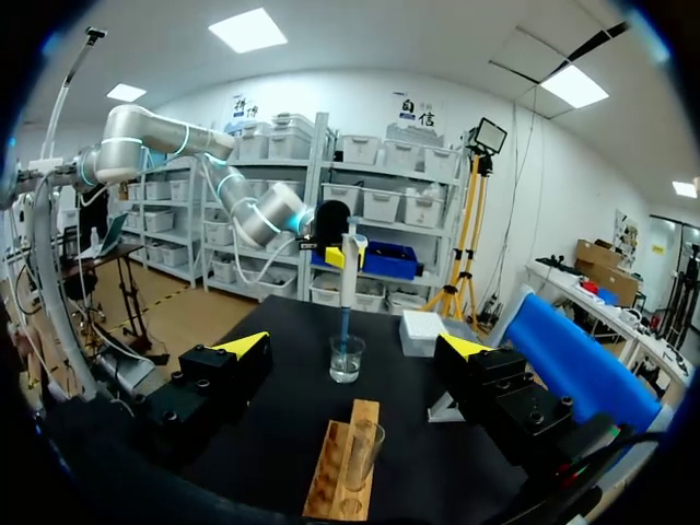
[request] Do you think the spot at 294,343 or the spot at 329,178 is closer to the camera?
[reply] the spot at 294,343
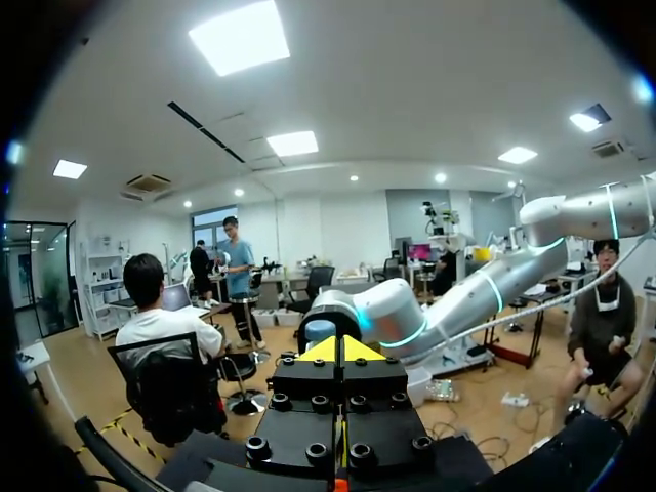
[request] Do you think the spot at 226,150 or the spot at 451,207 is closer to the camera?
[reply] the spot at 226,150
